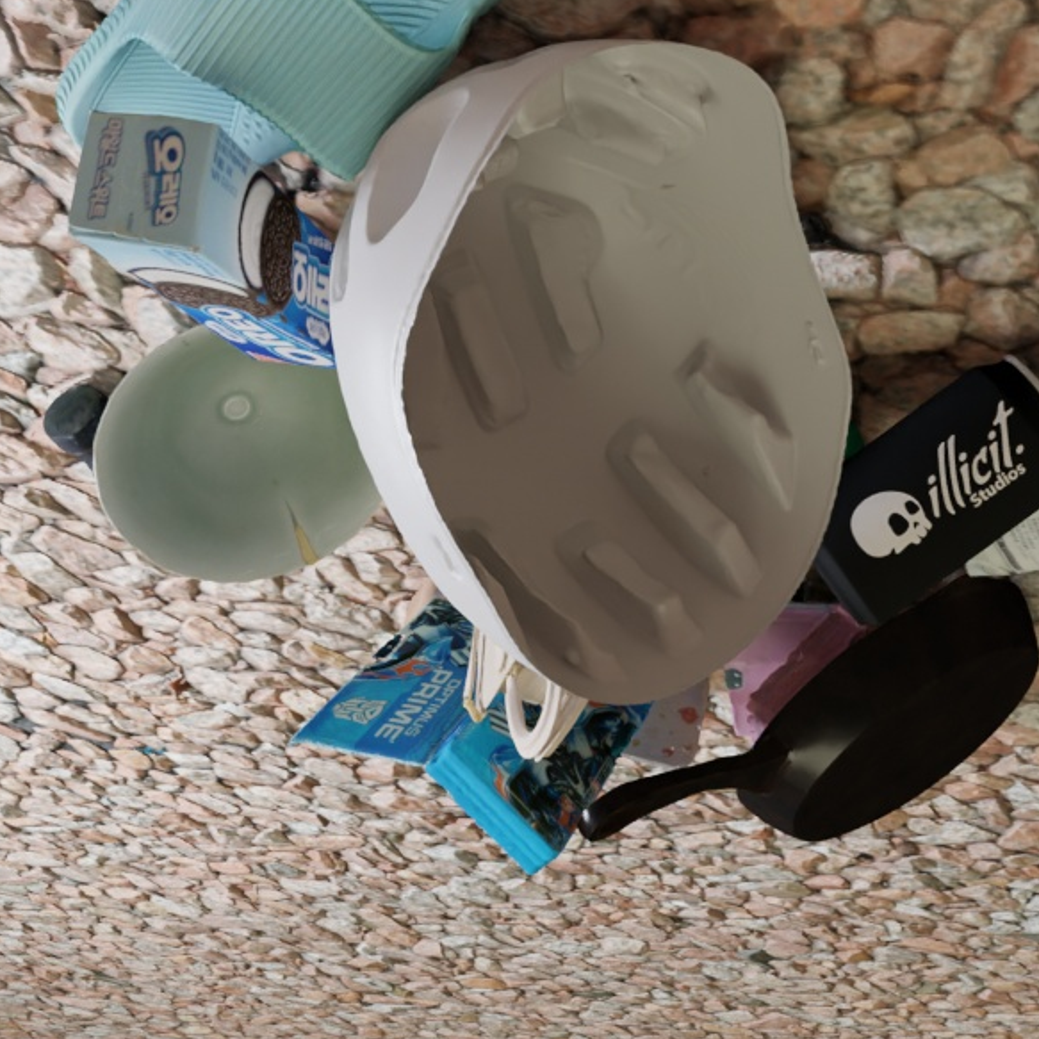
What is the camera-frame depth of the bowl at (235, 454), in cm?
93.2
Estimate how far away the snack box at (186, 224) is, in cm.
74.8
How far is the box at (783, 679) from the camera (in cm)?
112.9
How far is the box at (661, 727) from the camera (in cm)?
117.5
